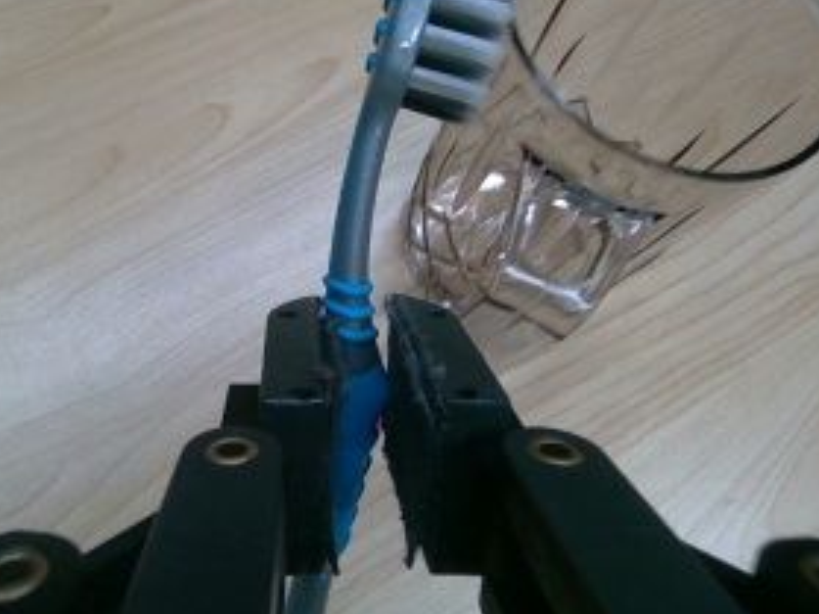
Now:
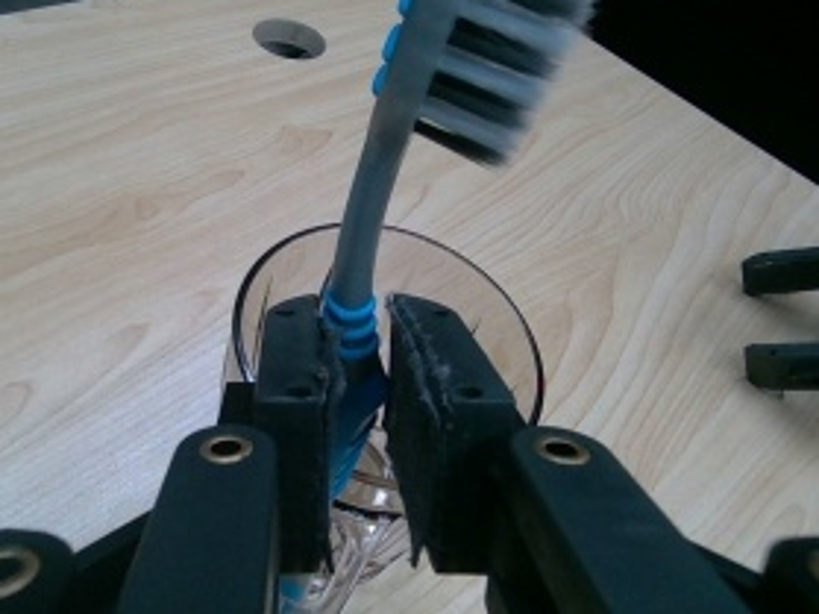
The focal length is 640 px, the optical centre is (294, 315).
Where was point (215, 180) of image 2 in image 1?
out of view
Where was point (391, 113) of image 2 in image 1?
moved
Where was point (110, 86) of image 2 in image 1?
out of view
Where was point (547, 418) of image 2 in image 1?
[760, 195]
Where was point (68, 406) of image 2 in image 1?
[264, 132]
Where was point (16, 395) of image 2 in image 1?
[214, 116]
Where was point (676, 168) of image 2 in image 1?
out of view
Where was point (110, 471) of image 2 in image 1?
[305, 196]
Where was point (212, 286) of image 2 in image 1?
hidden
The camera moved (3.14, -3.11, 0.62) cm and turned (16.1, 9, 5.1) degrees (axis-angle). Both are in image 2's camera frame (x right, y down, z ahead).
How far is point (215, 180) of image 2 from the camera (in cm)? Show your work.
Same point in image 1: out of view, so can't triangulate
Estimated depth ≈ 32.4 cm
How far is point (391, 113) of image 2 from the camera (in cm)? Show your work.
Same point in image 1: it moved, so can't triangulate
Estimated depth ≈ 8.3 cm
